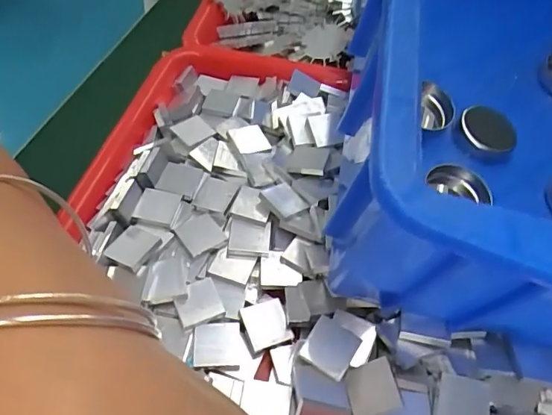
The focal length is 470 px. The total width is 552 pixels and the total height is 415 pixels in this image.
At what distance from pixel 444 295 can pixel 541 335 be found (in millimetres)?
58

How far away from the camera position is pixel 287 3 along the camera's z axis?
1.414ft

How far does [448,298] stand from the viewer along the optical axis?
0.169 meters

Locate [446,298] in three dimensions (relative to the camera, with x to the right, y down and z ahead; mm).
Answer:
(61, 33, 169)

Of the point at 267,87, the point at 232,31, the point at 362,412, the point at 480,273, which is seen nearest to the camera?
the point at 480,273

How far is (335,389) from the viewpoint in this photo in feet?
0.646

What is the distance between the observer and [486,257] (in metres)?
0.135

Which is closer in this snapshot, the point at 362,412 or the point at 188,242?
the point at 362,412

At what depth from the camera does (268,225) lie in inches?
9.76

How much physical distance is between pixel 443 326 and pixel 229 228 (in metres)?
0.116

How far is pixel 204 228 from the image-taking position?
9.69 inches

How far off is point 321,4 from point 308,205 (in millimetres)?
238

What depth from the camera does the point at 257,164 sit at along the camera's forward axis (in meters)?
0.275

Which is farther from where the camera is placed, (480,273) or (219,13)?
(219,13)

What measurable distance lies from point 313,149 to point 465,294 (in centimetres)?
13.7

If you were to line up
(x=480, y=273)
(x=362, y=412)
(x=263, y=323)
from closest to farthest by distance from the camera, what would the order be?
(x=480, y=273), (x=362, y=412), (x=263, y=323)

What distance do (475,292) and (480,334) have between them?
0.051 m

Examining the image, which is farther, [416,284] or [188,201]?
[188,201]

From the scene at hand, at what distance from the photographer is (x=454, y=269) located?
0.488 ft

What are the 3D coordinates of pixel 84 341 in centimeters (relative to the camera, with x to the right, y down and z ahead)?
(-4.4, 3.1, 10.8)

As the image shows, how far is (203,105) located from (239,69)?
0.149ft

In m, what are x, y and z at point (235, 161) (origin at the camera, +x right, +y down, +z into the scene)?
(-0.024, -0.027, 0.274)

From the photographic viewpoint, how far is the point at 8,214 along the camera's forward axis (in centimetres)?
17.5
